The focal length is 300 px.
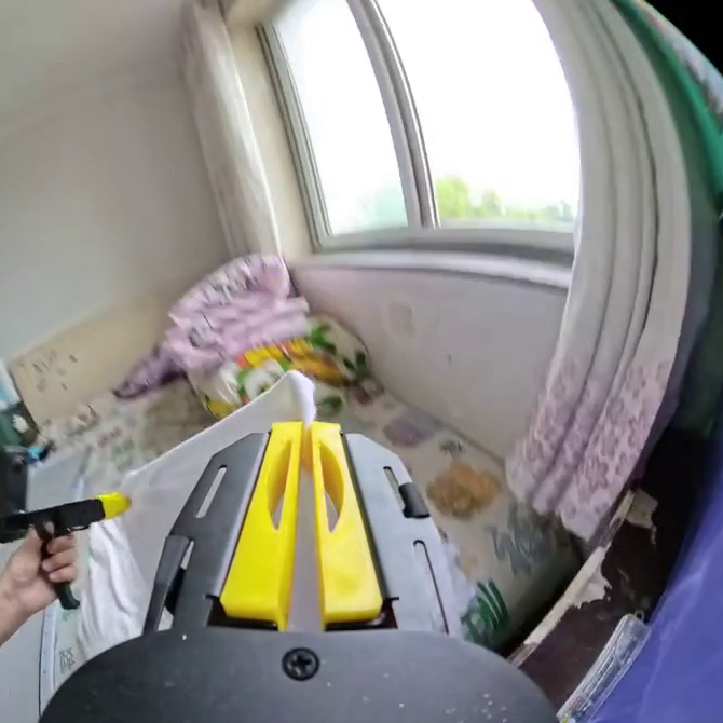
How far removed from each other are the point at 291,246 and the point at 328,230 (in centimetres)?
22.7

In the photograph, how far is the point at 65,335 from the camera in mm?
1575

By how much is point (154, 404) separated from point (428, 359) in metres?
1.54

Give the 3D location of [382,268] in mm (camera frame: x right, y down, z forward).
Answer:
(75, -317, 1036)

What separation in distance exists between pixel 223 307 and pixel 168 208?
61.33 inches

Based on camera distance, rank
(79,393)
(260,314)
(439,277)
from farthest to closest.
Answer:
(79,393)
(260,314)
(439,277)

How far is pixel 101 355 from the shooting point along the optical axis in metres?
1.76

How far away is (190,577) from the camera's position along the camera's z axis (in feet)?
0.16

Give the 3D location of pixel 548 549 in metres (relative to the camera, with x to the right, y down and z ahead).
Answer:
(0.444, 0.382, 0.532)

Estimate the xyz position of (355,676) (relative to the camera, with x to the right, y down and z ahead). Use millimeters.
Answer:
(2, 51, 33)

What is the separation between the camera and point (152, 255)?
6.136 feet

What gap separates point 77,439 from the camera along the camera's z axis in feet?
4.08

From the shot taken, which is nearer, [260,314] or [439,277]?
[439,277]

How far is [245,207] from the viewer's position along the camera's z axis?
1.50m

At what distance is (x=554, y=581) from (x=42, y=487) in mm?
2041

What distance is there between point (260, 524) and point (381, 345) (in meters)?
1.16

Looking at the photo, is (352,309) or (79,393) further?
(79,393)

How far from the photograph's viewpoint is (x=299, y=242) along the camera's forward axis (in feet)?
5.44

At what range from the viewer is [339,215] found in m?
1.59

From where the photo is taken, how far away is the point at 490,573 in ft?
1.66

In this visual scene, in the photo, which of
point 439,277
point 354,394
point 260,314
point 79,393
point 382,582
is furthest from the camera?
point 79,393

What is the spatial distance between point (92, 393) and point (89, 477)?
3.793 feet

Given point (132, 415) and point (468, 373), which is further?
point (132, 415)
